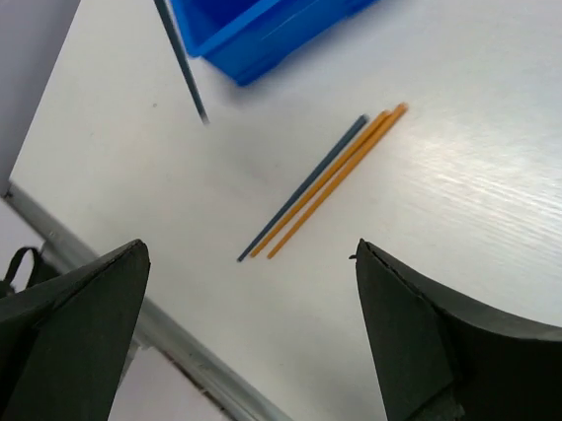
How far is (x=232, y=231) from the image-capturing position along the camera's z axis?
15.99 inches

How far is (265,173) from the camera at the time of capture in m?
0.398

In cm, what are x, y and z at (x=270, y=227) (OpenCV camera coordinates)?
(-1.1, 1.7, 38.5)

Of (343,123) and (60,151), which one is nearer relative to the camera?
(343,123)

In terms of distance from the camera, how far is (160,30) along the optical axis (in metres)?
0.496

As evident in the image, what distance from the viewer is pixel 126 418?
431 millimetres

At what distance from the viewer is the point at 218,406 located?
0.387 metres

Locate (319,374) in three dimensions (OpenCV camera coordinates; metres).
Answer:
(0.034, 0.146, 0.346)

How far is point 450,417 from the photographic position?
7.5 centimetres

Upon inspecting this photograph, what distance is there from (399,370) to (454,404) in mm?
30

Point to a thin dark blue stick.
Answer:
[177, 49]

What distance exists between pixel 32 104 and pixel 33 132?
0.194 feet

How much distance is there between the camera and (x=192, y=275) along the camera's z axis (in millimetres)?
423

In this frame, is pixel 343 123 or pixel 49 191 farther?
pixel 49 191

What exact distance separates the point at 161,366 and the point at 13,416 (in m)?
0.382

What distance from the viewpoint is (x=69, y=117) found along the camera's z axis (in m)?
0.561

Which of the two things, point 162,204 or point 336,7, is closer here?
point 336,7

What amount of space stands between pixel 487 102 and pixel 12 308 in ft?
1.119
